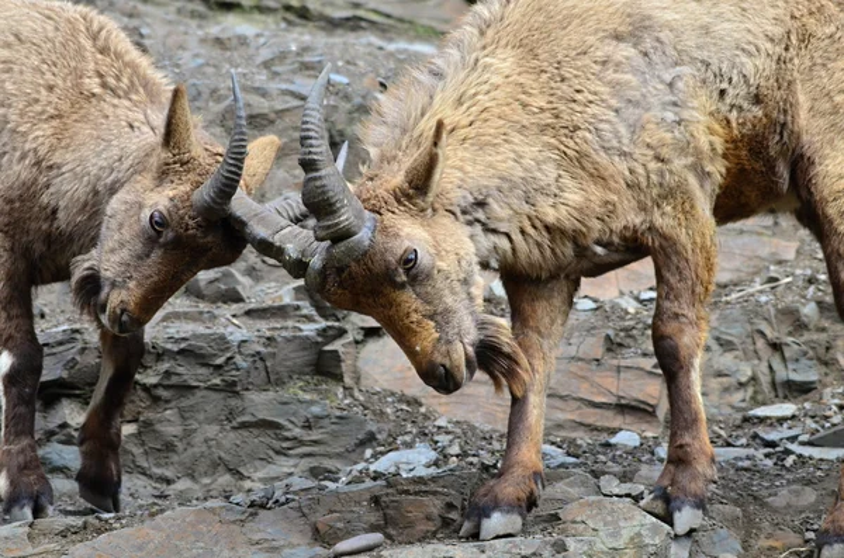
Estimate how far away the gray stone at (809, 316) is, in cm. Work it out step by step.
Edges: (811, 301), (811, 329)
Actual span: about 20.0 cm
Span in pixels = 329 - 301 = 28 px
Focal length: about 2880 px
Depth = focal length * actual span / span in pixels = 2880 * 20.0 / 28 = 2057.1 cm
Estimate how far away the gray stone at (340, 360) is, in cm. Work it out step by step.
Edges: (347, 332), (347, 388)
Actual span: about 37.9 cm
Span in pixels = 388 - 332 = 56 px
Depth = focal length * actual span / span in pixels = 2880 * 37.9 / 56 = 1949.1 cm
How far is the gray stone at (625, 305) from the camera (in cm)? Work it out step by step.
Edges: (617, 297), (638, 310)
Actual span: about 18.2 cm
Span in pixels = sqrt((638 - 617)^2 + (310 - 297)^2) = 25 px
Depth = focal length * actual span / span in pixels = 2880 * 18.2 / 25 = 2096.6 cm
